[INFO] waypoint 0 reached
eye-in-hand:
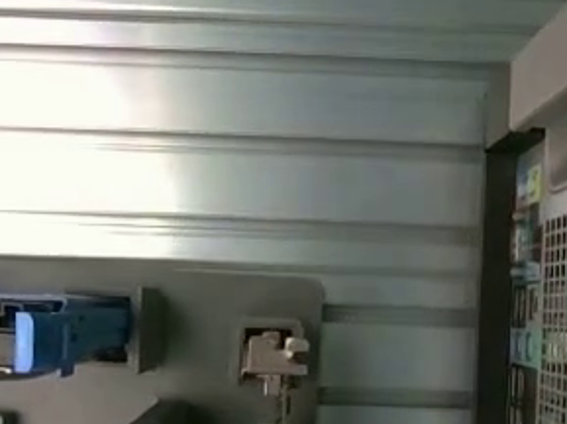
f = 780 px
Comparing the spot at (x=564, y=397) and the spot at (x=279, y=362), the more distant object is the spot at (x=564, y=397).
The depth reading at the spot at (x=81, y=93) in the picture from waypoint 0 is 378 mm.
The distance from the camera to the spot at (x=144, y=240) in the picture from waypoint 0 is 370 mm.
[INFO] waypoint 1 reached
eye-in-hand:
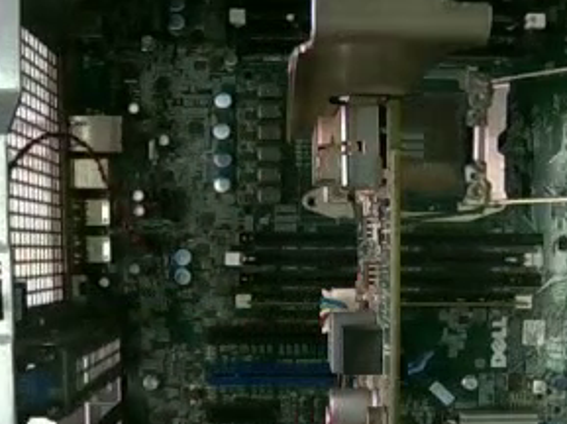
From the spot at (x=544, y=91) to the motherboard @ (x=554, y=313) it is 112 mm.
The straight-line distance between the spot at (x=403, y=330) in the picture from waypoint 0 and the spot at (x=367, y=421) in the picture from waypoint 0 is 46 mm.
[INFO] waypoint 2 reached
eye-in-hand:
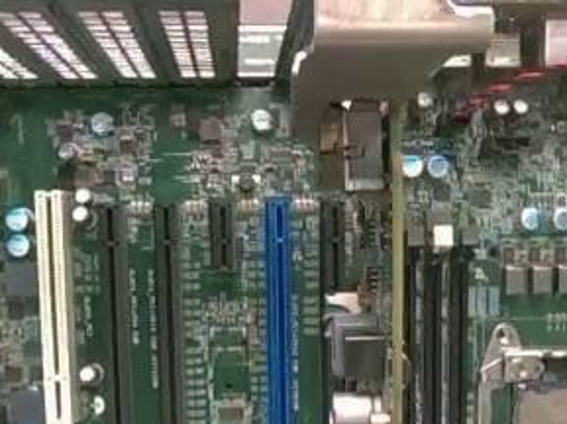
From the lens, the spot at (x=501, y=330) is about 296 mm away.
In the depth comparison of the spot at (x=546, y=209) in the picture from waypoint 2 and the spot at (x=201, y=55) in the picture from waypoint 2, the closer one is the spot at (x=201, y=55) in the picture from waypoint 2.
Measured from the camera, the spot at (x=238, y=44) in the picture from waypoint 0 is 379 mm away.
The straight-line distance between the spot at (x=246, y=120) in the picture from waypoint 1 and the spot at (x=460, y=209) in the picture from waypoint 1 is 116 mm.
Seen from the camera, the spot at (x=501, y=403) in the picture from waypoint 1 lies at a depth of 389 mm.
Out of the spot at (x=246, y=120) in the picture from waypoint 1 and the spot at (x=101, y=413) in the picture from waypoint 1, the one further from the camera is the spot at (x=246, y=120) in the picture from waypoint 1.
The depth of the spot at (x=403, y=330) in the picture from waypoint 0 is 363 mm.
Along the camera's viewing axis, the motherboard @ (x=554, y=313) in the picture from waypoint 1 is 391 mm out.
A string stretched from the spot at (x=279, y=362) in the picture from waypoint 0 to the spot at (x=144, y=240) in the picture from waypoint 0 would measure 148 mm.
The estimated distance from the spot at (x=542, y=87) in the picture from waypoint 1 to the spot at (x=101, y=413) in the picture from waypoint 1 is 268 mm.
